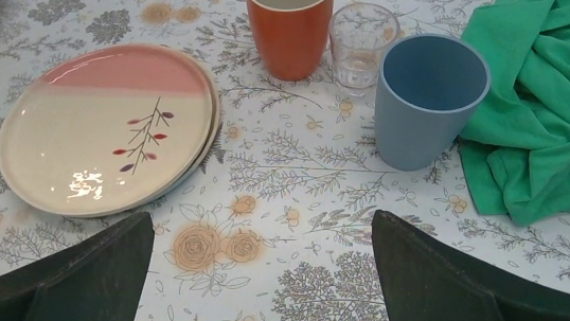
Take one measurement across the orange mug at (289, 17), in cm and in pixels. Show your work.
True span ≈ 7.3 cm
Opposite edges: (249, 17), (330, 17)
Apparent span = 330 − 249 = 81 px
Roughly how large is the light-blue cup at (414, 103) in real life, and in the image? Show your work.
True span ≈ 11.3 cm
Opposite edges: (379, 154), (459, 40)
Apparent span = √((459 − 379)² + (154 − 40)²) = 139 px
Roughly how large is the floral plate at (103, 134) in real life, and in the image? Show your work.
True span ≈ 21.0 cm
Opposite edges: (1, 171), (213, 91)
Apparent span = √((213 − 1)² + (171 − 91)²) = 227 px
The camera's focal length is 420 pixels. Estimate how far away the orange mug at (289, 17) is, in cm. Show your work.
Depth = focal length × true span ÷ apparent span = 420 × 7.3 ÷ 81 = 37.9 cm
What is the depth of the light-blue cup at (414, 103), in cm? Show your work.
Depth = focal length × true span ÷ apparent span = 420 × 11.3 ÷ 139 = 34.1 cm
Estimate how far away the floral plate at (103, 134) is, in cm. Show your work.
Depth = focal length × true span ÷ apparent span = 420 × 21.0 ÷ 227 = 38.9 cm
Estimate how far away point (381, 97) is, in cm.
31.7
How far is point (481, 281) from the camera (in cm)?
8.3
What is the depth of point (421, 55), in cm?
33.2
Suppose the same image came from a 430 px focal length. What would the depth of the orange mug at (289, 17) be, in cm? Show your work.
Depth = focal length × true span ÷ apparent span = 430 × 7.3 ÷ 81 = 38.8 cm
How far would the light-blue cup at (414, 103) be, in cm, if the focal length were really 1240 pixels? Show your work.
Depth = focal length × true span ÷ apparent span = 1240 × 11.3 ÷ 139 = 100.8 cm
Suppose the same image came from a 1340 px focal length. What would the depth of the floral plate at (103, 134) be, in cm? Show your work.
Depth = focal length × true span ÷ apparent span = 1340 × 21.0 ÷ 227 = 124.0 cm
